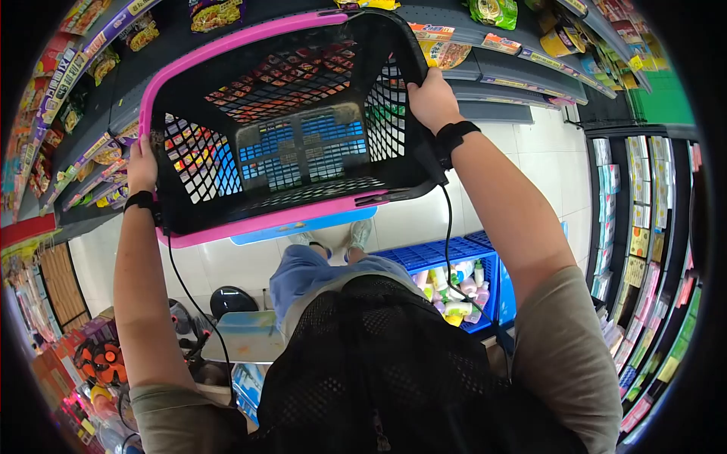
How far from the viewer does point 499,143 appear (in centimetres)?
154.2

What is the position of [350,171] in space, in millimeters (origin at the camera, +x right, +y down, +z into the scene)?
(-13, -176, 770)

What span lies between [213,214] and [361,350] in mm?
498

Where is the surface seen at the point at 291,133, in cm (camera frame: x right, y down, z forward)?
(-21.4, -31.0, 73.2)

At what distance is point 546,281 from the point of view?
17.6 cm

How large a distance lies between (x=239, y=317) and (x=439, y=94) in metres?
1.194

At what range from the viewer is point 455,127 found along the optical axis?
0.269m

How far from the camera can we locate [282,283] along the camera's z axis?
2.106ft

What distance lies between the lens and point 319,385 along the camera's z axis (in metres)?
0.185

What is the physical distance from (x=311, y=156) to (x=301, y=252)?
0.322 metres

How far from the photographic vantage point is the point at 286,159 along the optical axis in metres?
0.746

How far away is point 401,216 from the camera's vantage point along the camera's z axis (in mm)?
1398

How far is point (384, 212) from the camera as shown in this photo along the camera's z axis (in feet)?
4.476

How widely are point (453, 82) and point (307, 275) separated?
980mm

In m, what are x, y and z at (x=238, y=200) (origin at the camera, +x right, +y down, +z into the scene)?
(-0.358, -0.072, 0.656)

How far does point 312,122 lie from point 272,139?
149mm

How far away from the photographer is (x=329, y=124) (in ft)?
2.447
